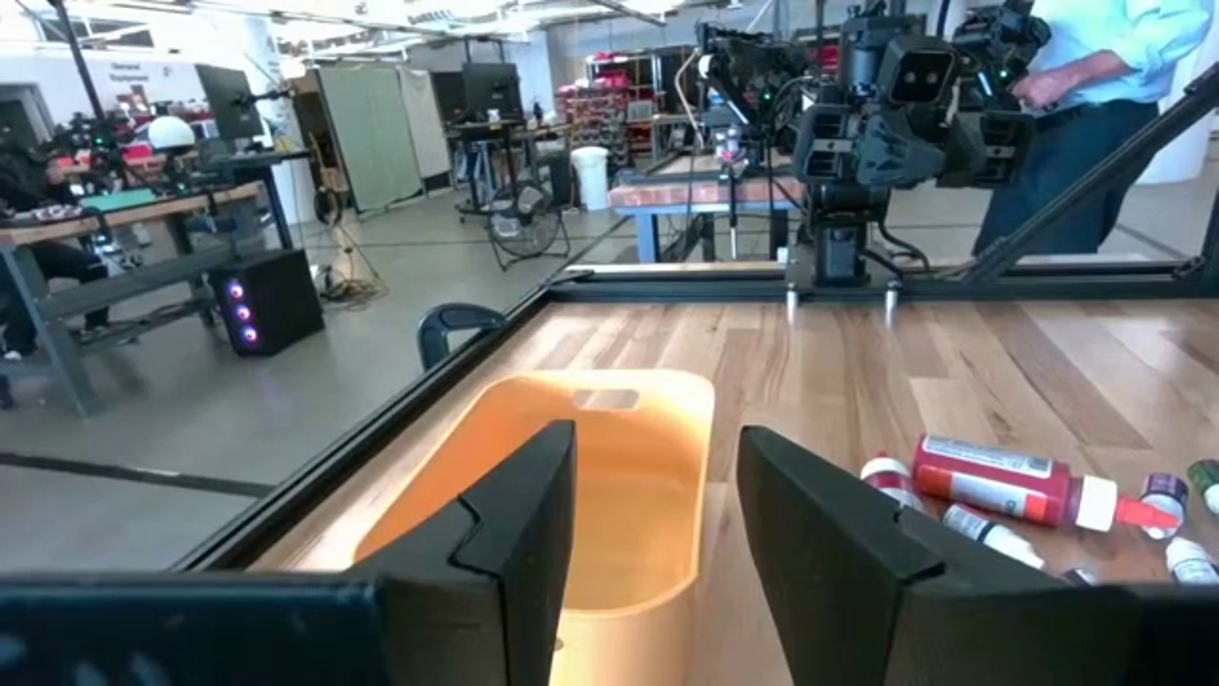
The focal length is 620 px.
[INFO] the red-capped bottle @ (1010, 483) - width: 3.5 cm
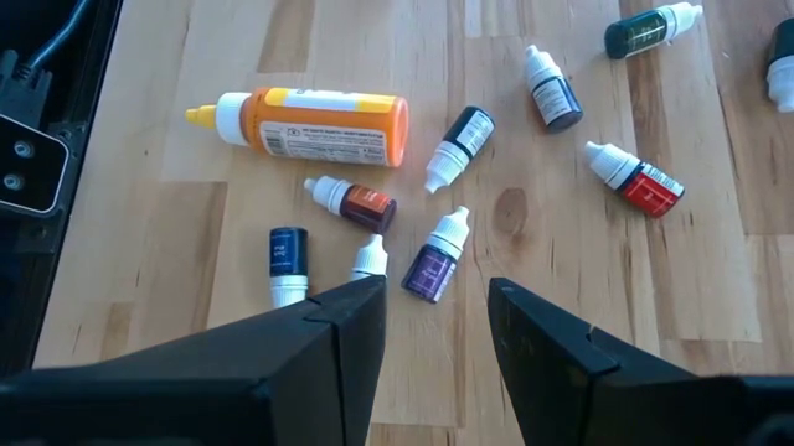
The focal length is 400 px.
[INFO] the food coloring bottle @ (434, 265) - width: 1.7 cm
